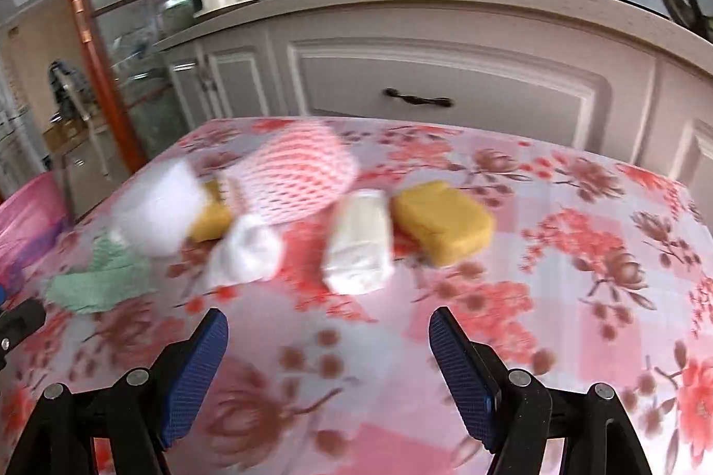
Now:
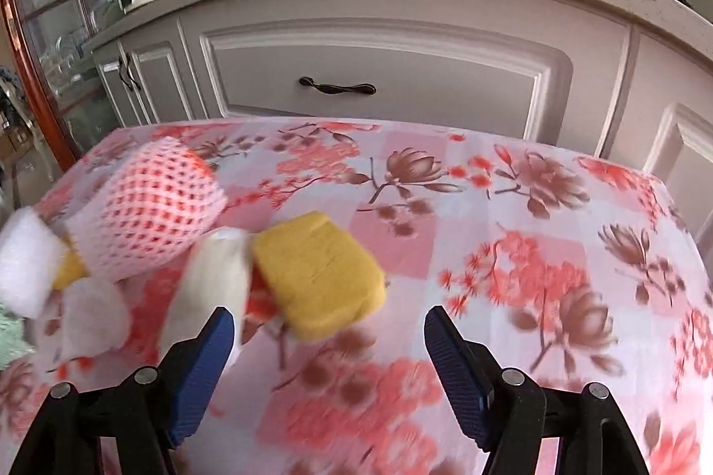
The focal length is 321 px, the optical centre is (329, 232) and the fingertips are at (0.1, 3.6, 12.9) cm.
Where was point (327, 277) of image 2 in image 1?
[460, 218]
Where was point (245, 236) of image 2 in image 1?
[384, 196]
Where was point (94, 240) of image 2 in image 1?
[255, 187]
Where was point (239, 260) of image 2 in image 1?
[383, 211]
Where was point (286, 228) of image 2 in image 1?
[420, 189]
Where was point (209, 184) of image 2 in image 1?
[348, 157]
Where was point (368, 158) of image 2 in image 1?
[460, 154]
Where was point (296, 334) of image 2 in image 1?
[429, 263]
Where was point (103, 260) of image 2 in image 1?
[263, 205]
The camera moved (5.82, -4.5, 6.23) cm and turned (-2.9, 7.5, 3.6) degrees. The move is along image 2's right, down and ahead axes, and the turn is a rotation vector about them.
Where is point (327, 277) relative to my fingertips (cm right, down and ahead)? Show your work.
Match in image 1: (460, 218)
Lens distortion: too large to triangulate
Depth ≈ 14.7 cm
Right of the camera = (x - centre x) · depth / focal length = (327 - 329) · 14.7 / 321 = -0.1 cm
Down from the camera = (y - centre y) · depth / focal length = (277 - 232) · 14.7 / 321 = 2.1 cm
From the fingertips = (right, down, depth) - fingertips = (-0.1, 2.1, 14.7) - (0.1, 3.6, 12.9) = (-0.2, -1.5, 1.8) cm
Would the fingertips close on that exact spot? no
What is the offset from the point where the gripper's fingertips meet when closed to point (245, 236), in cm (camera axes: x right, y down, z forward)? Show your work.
Match in image 1: (384, 196)
Lens distortion: small
Without the rotation = (384, 196) rotated by (2.9, -7.5, -3.6) degrees = (339, 178)
Shift in x = 339 - 245 = 94 px
Pixels from centre = 339 - 329 = 10 px
Depth = (focal length · move right - pixels from centre · move ahead) / shift = (321 · 5.82 - 10 · 6.23) / 94 = (1868.22 - 62.3) / 94 = 1805.92 / 94 = 19.2 cm
Right of the camera ≈ -5.2 cm
Down from the camera ≈ 0.3 cm
From the fingertips = (right, down, depth) - fingertips = (-5.2, 0.3, 19.2) - (0.1, 3.6, 12.9) = (-5.3, -3.3, 6.3) cm
Would the fingertips close on that exact spot? no
